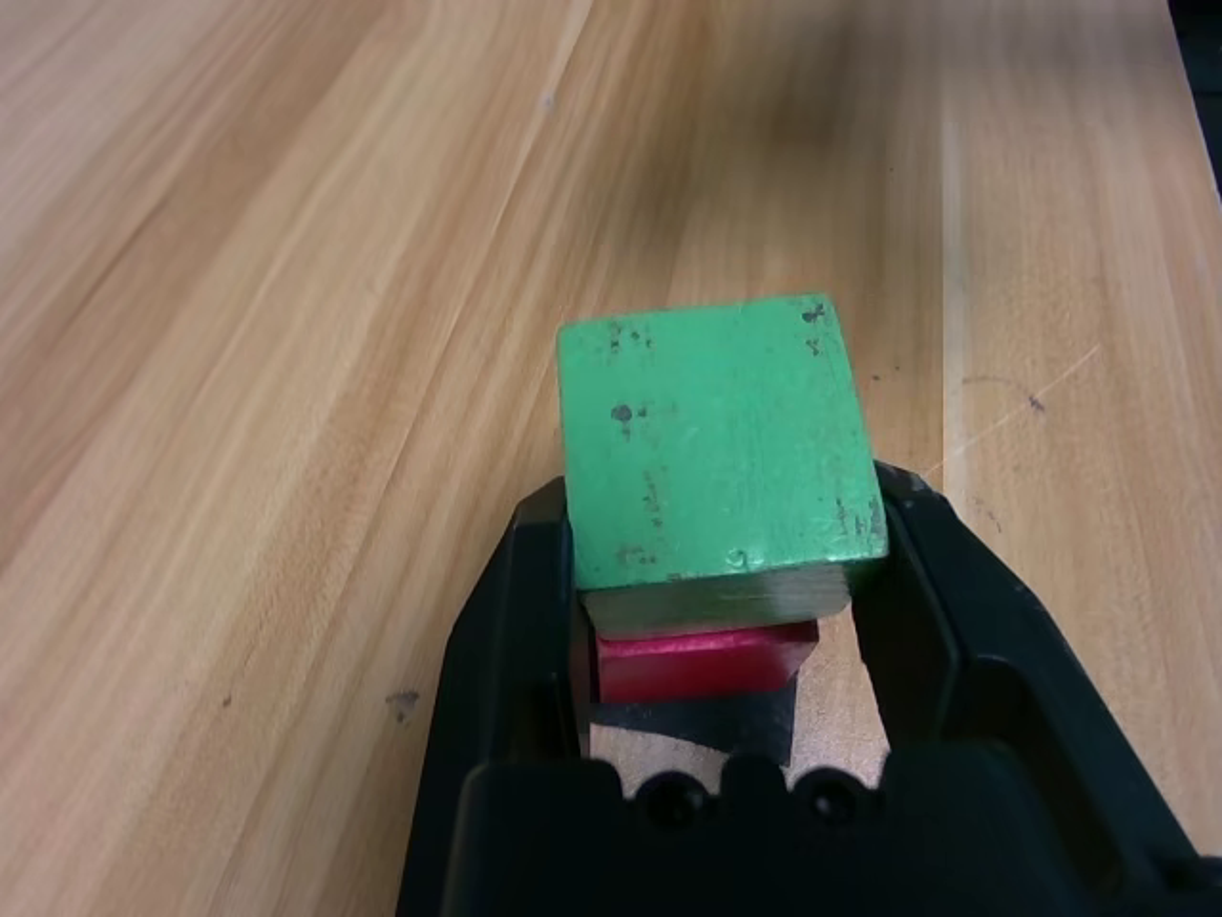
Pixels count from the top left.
**Question:** Please report the distance between the lens and the green block near 728,507.
**Answer:** 10.2 cm

**Question:** For a 5.5 cm opening, is the green block near 728,507 narrow enough? Yes or no?
**Answer:** yes

**Question:** Say the depth of the red block near 749,660.
**Answer:** 13.5 cm

